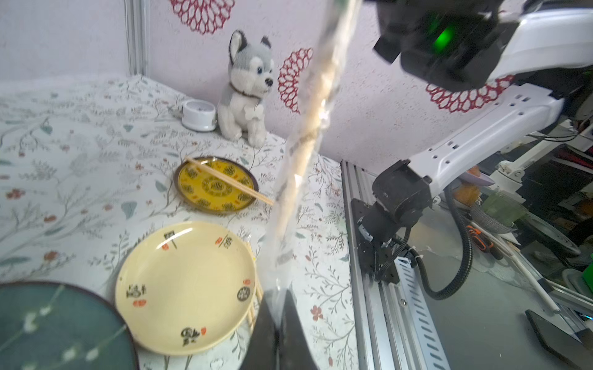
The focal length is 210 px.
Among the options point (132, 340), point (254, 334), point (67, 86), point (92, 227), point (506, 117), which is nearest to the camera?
point (254, 334)

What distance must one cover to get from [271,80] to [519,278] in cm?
76.0

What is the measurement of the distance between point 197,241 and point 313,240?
193 millimetres

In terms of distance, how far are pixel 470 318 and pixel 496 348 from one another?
0.143 ft

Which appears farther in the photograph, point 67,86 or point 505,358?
point 67,86

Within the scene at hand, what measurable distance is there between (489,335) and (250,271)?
42.1cm

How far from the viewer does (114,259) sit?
0.812 ft

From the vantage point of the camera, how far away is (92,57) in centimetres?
54.9

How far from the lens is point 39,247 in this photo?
0.23 metres

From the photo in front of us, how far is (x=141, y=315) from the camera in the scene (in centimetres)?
20.6

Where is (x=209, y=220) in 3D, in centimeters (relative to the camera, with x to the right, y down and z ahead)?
(-11.6, 5.7, 33.3)

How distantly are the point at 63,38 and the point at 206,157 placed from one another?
0.44 m

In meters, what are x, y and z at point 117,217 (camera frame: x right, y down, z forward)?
(-0.229, 0.045, 0.289)

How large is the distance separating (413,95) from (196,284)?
26.10 inches

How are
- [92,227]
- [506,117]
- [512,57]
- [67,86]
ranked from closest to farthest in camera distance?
[512,57]
[92,227]
[506,117]
[67,86]

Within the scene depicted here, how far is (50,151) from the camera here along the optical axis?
33.5 centimetres

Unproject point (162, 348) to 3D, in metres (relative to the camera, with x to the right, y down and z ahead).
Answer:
(-0.109, 0.142, 0.189)

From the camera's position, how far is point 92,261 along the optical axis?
23.9 centimetres

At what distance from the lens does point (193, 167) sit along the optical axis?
40.3 cm

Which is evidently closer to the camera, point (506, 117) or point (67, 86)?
point (506, 117)

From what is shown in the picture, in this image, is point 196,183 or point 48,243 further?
point 196,183

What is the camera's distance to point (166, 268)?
25.0cm

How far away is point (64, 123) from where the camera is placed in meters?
0.39
